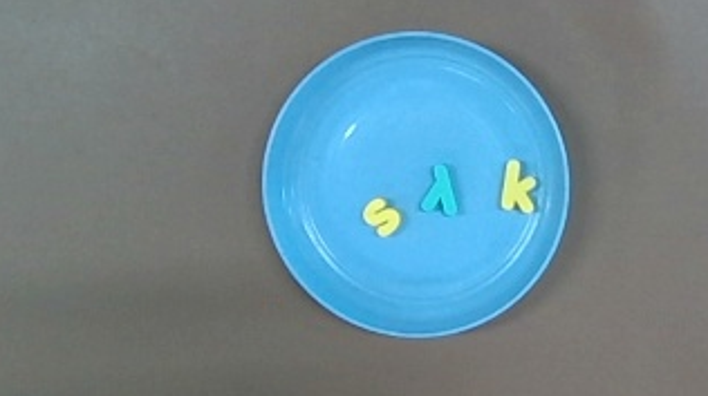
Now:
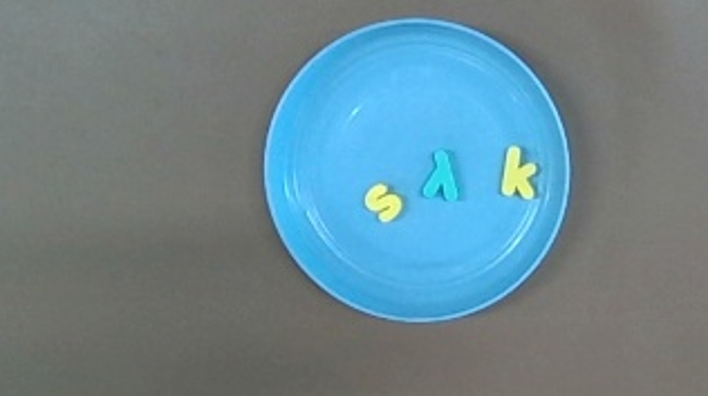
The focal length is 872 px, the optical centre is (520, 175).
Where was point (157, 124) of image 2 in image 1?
[156, 138]
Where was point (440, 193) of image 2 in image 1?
[439, 207]
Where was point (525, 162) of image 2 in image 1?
[524, 176]
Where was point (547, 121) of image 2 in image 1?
[547, 135]
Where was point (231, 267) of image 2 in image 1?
[229, 283]
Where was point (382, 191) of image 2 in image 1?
[380, 205]
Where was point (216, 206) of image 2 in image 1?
[213, 221]
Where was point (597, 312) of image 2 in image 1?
[597, 327]
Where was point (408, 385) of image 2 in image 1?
out of view
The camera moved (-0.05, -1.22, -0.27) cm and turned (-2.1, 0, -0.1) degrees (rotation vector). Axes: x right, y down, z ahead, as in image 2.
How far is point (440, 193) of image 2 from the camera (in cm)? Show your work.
Match in image 1: (439, 207)
Lens distortion: small
Without the rotation = (439, 207) rotated by (2.1, 0, 0.1) degrees = (439, 175)
Disparity in y = 175 - 193 = -18 px
Pixels from centre = 175 - 175 = 0 px
Depth = (focal length * move down - pixels from centre * move ahead) / disparity = (872 * (-1.22) - 0 * (-0.27)) / (-18) = (-1063.84 - 0) / (-18) = -1063.84 / (-18) = 59.1 cm
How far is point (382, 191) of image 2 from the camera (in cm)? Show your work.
Match in image 1: (380, 205)
Lens distortion: small
Without the rotation = (380, 205) rotated by (2.1, 0, 0.1) degrees = (380, 173)
Disparity in y = 173 - 191 = -18 px
Pixels from centre = 173 - 175 = -2 px
Depth = (focal length * move down - pixels from centre * move ahead) / disparity = (872 * (-1.22) - (-2) * (-0.27)) / (-18) = (-1063.84 - 0.54) / (-18) = -1064.38 / (-18) = 59.1 cm
